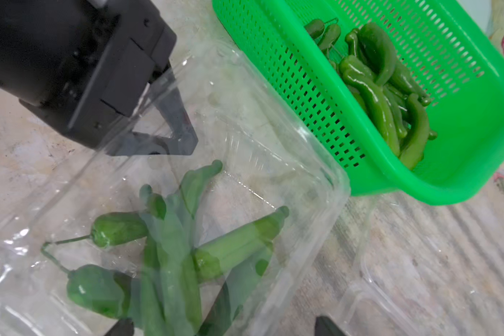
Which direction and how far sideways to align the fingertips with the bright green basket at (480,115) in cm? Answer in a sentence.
The lateral shift required before the jaws line up with the bright green basket is 30.2 cm right.
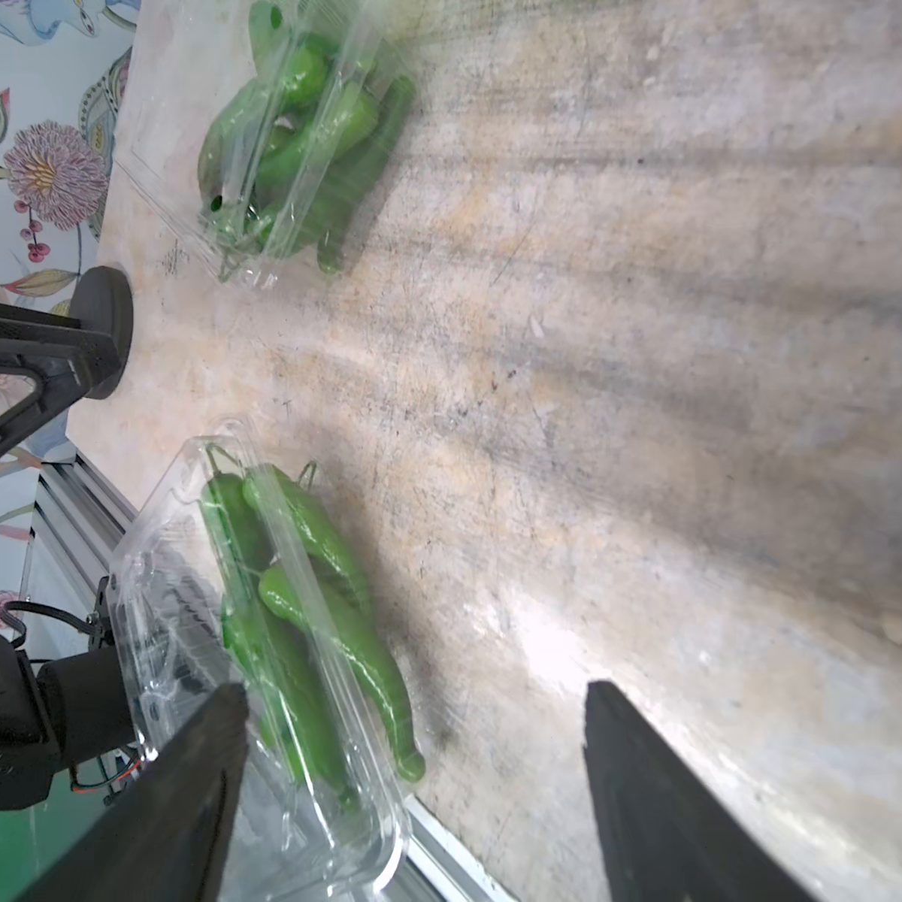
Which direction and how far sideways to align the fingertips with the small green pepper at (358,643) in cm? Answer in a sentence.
The lateral shift required before the jaws line up with the small green pepper at (358,643) is 2.3 cm left.
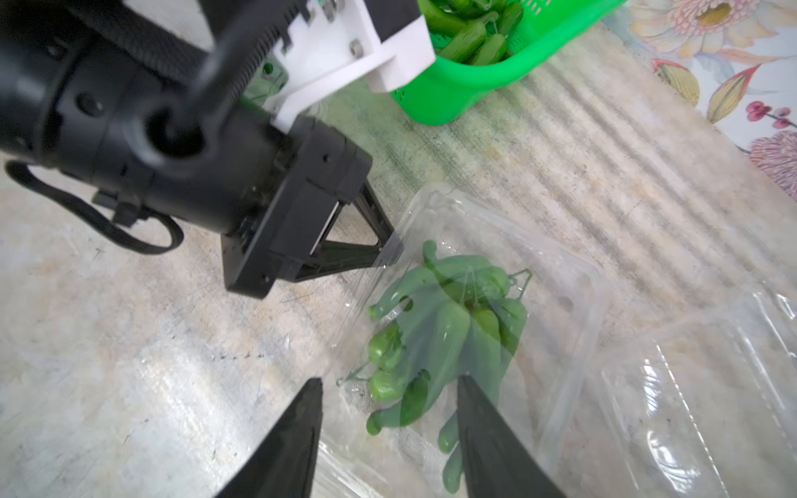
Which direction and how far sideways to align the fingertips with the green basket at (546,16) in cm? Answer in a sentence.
The lateral shift required before the jaws line up with the green basket is 17.1 cm right.
